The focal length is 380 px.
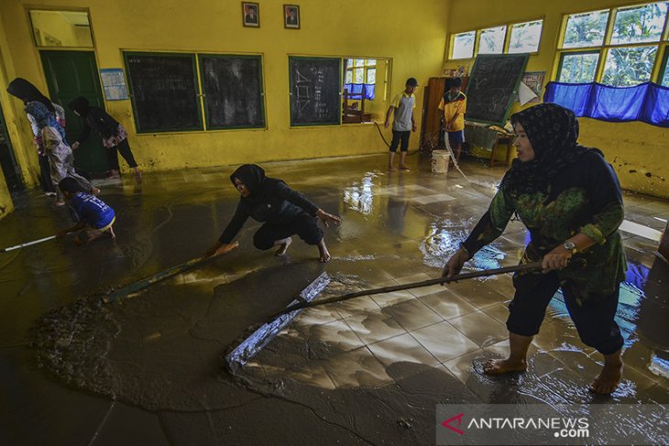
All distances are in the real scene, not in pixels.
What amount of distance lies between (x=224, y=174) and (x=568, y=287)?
7.15 metres

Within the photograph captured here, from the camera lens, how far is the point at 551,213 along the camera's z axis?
1.98 metres

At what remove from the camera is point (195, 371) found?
2576mm

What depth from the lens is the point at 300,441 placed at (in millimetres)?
2084

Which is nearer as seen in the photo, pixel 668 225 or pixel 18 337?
pixel 18 337

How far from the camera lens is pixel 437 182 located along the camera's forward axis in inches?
300

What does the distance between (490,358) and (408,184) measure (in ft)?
16.7

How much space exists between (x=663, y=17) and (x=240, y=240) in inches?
302

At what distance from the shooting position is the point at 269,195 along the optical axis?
3697 mm

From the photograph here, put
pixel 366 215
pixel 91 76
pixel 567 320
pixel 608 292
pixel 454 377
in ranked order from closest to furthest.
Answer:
pixel 608 292
pixel 454 377
pixel 567 320
pixel 366 215
pixel 91 76

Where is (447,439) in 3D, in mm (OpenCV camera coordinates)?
(624, 1192, 2096)

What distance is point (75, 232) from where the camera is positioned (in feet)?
16.1

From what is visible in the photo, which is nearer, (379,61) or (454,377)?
(454,377)

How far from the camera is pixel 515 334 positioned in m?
2.34

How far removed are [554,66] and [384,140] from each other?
4117 millimetres

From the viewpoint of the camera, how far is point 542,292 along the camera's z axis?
2141mm

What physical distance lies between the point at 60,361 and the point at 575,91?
8943 millimetres

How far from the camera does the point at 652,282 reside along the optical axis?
12.4 feet

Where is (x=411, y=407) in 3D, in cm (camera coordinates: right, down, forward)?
(47, 111, 229)

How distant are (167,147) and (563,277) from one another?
319 inches

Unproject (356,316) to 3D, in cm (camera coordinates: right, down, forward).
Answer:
(18, 78, 318)

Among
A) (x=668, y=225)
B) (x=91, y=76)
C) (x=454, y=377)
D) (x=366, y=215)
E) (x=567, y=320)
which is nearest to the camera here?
(x=454, y=377)

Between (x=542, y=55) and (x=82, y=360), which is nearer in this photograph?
(x=82, y=360)
